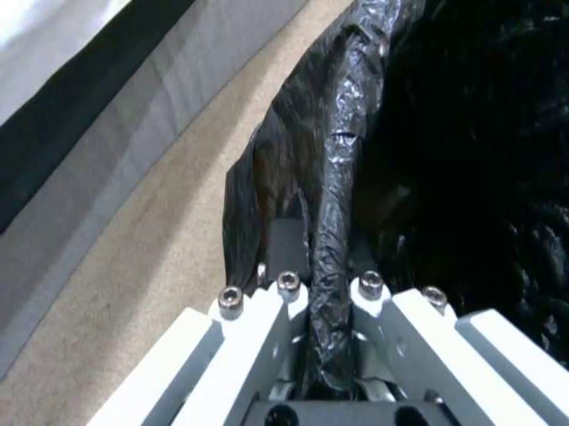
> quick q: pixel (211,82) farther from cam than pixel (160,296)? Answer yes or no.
Yes
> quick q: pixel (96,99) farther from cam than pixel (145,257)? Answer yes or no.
No
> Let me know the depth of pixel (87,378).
41.0 cm
